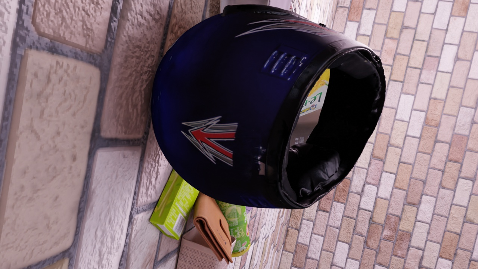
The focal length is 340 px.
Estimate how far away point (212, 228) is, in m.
0.60
